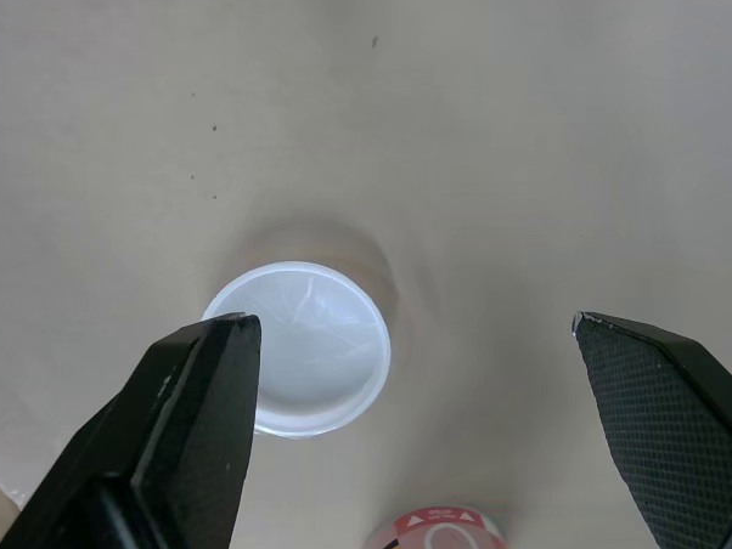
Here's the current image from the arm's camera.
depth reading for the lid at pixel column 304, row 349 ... 14.3 centimeters.
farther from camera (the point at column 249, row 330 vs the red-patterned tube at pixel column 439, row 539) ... The red-patterned tube at pixel column 439, row 539.
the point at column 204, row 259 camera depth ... 14.1 centimeters.
